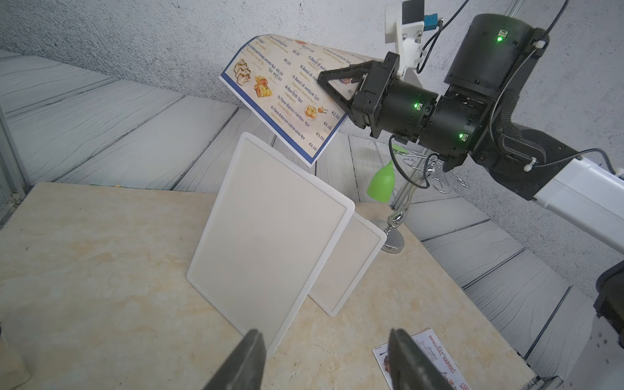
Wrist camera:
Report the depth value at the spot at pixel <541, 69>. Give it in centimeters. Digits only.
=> 65.9
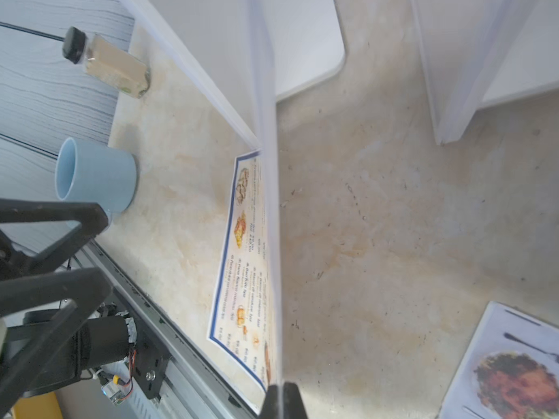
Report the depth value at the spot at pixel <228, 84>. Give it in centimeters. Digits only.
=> 20.1
